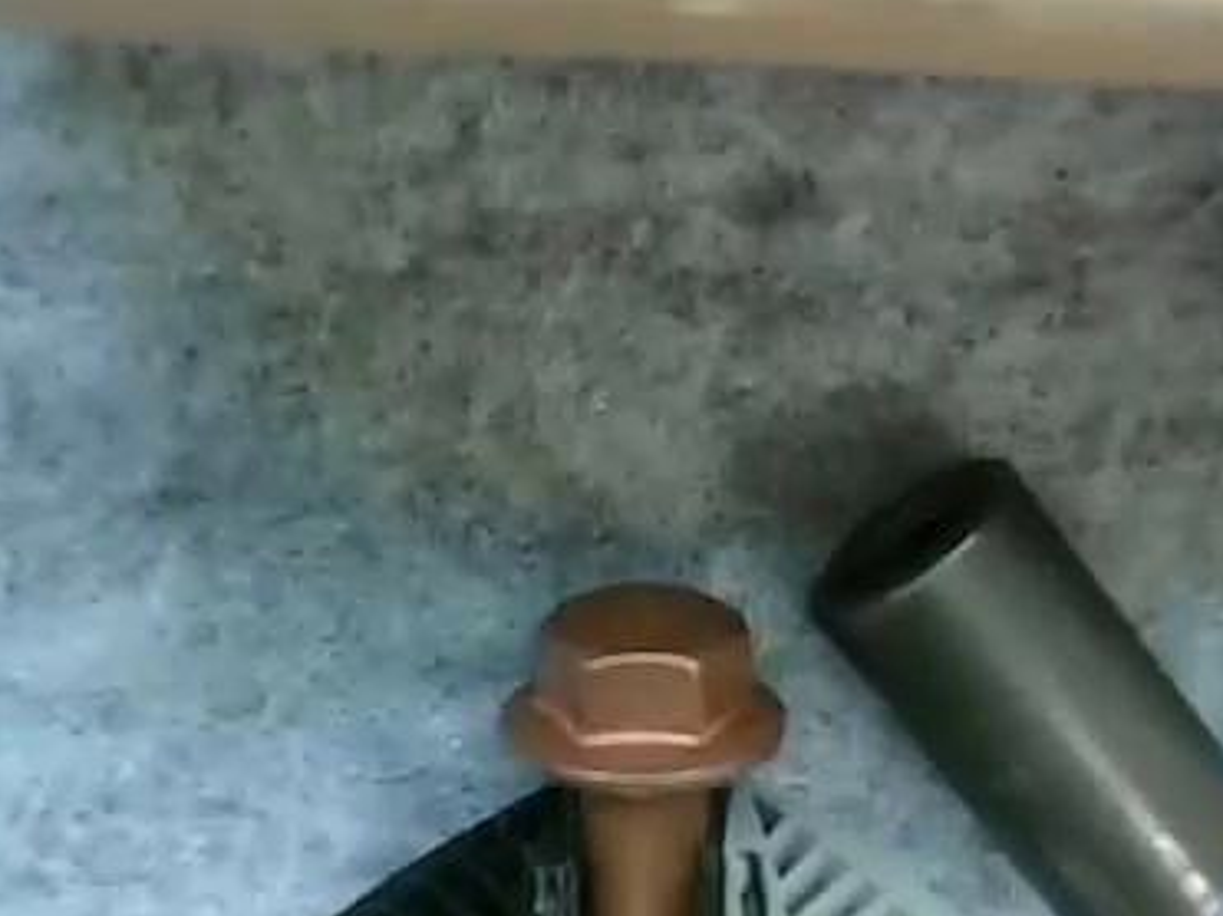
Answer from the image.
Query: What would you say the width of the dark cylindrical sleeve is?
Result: The dark cylindrical sleeve has a width of 1.6 centimeters.
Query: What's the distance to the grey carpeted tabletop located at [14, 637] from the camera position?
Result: Looking through the camera, the grey carpeted tabletop is about 10.9 centimeters away.
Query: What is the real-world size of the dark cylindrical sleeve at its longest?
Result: A ruler laid along the dark cylindrical sleeve would read about 3.7 centimeters.
